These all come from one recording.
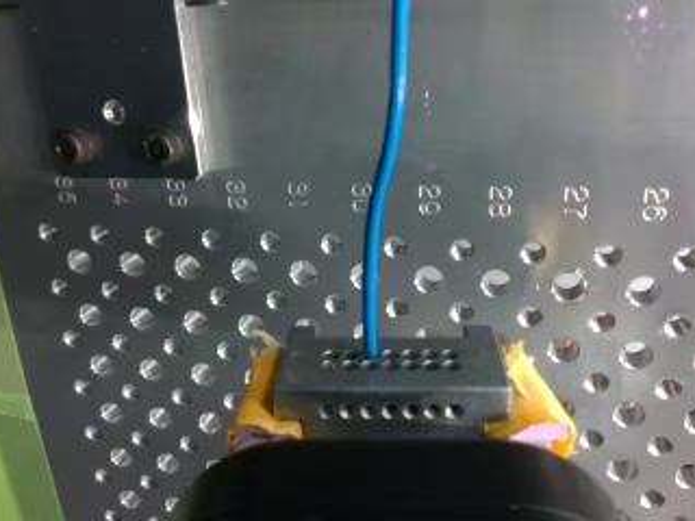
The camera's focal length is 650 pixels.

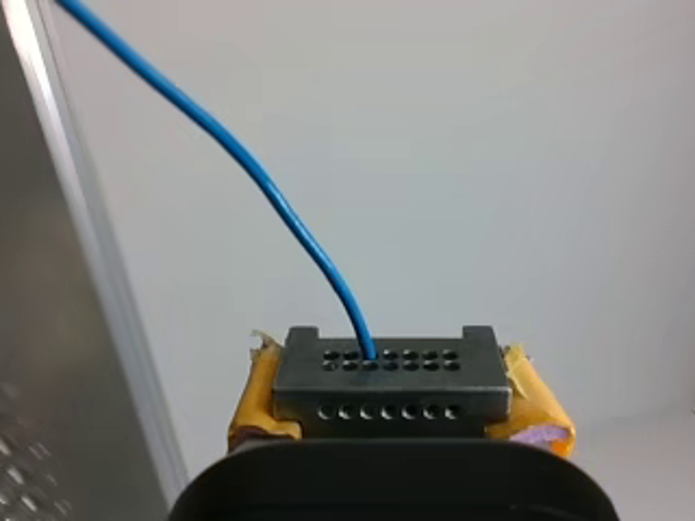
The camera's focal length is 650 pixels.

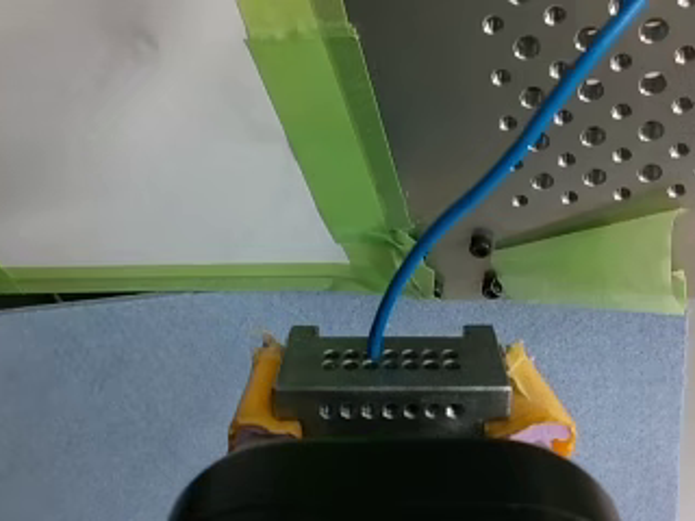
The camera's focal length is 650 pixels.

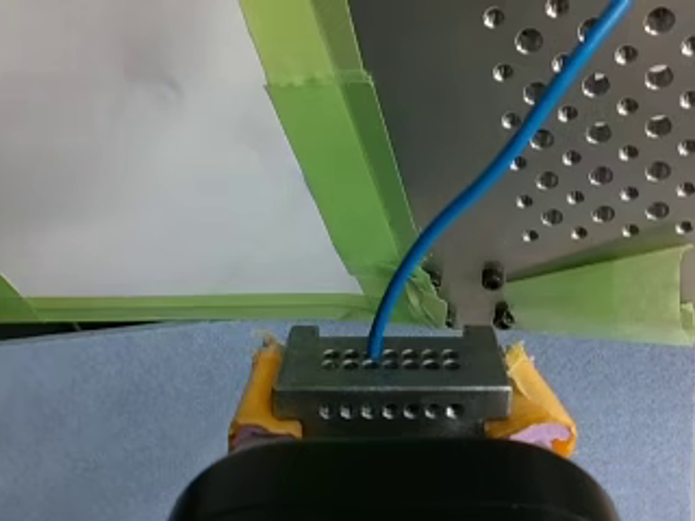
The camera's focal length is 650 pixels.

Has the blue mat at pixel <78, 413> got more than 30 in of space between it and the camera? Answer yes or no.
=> no
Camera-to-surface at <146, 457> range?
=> about 19.5 in
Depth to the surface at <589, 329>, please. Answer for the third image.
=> about 15.1 in
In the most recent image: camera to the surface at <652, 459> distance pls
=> about 16.6 in
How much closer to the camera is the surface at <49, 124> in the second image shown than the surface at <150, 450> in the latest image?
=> 8.8 in
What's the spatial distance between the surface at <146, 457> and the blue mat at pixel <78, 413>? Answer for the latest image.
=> about 2.3 in
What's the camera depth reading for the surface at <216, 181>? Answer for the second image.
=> about 34.7 in
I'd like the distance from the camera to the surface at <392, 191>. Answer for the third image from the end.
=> about 41.2 in
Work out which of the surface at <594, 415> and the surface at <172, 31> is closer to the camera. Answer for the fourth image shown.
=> the surface at <172, 31>
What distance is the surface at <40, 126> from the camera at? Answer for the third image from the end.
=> about 10.4 in
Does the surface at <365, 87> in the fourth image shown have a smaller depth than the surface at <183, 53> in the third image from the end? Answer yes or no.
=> yes
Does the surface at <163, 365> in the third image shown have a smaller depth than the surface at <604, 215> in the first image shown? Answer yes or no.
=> no
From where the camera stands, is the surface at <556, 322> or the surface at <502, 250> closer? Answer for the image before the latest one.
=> the surface at <502, 250>
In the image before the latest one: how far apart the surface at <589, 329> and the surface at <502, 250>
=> about 4.6 in
